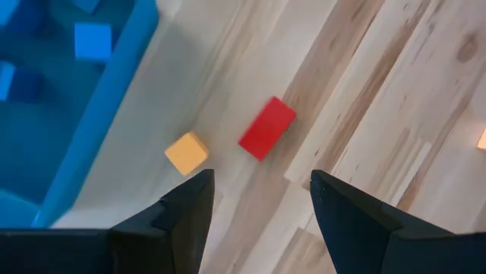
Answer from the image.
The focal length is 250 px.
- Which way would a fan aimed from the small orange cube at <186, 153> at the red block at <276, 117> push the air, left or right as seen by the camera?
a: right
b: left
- a
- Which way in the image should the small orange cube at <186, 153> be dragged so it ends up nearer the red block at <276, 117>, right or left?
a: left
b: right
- b
